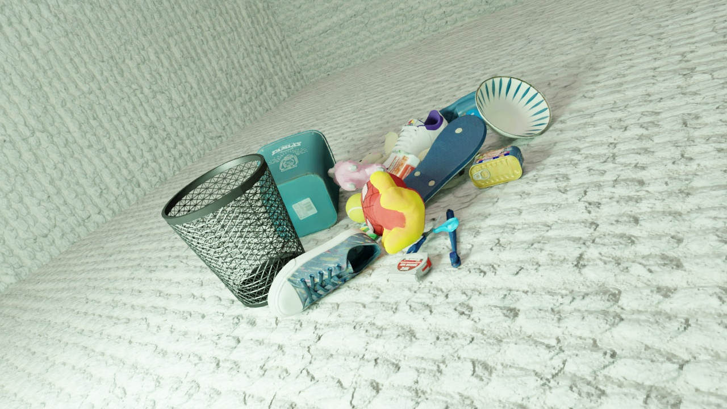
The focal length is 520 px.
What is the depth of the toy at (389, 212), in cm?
99.4
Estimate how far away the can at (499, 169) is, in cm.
103.3
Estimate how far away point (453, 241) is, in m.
0.907
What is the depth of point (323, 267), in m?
0.899
